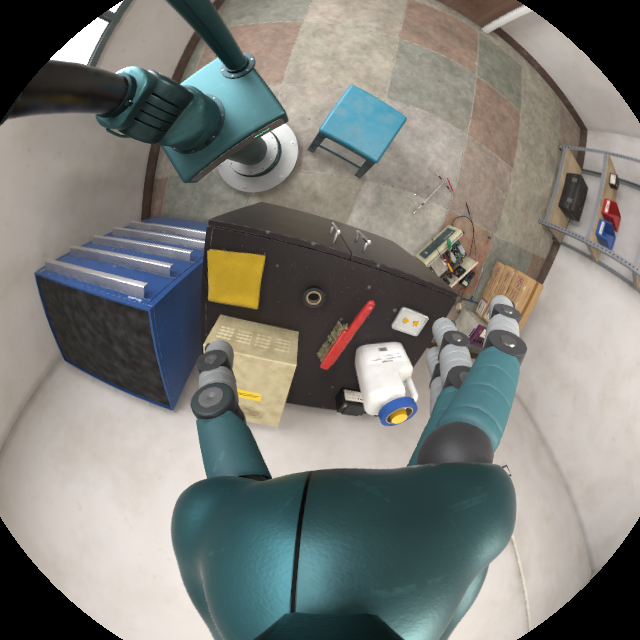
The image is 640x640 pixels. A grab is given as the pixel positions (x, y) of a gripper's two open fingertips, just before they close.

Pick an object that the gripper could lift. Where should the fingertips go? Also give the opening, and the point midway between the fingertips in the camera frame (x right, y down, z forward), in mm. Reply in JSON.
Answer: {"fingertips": [[298, 295], [327, 294]], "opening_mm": 83, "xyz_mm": [-19, -70, 640]}

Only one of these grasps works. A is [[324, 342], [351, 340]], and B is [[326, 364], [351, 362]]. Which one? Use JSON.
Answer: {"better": "A", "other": "slips"}

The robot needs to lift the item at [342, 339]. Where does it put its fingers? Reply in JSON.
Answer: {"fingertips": [[330, 334], [350, 343]]}

